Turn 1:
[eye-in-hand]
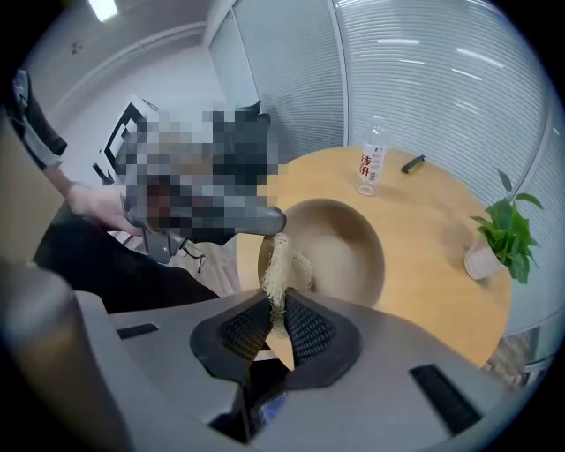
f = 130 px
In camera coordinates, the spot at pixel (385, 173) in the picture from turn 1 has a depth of 430 mm.
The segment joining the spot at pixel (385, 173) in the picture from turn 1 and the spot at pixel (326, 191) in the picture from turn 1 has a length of 273 mm.
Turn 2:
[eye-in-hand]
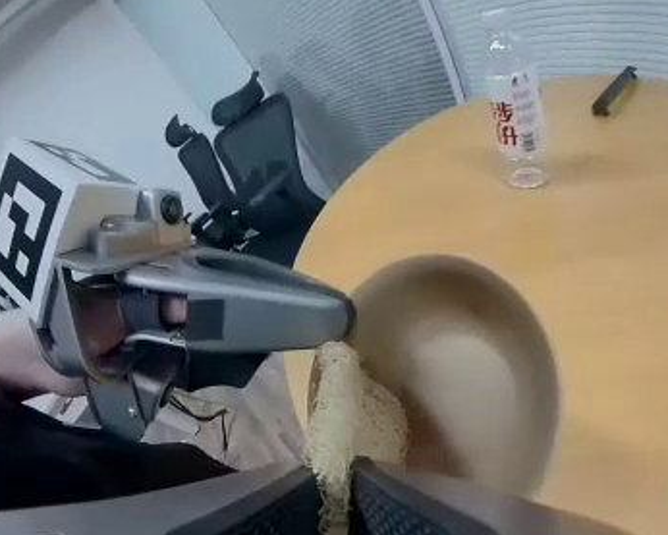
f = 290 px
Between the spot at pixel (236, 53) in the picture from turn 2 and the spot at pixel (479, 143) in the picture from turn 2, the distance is 1674 mm.
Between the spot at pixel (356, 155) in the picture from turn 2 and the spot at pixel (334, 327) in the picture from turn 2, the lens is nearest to the spot at pixel (334, 327) in the picture from turn 2.
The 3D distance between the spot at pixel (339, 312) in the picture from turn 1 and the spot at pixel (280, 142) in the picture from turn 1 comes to 1792 mm.
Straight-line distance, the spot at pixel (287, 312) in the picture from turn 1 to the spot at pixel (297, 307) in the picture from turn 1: 19 mm.
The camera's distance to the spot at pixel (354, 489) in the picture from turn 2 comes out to 85 mm.
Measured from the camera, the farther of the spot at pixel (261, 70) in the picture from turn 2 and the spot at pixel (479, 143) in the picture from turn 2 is the spot at pixel (261, 70) in the picture from turn 2.
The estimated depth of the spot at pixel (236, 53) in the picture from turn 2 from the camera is 1524 mm.
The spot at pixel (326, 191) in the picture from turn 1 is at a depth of 425 mm.
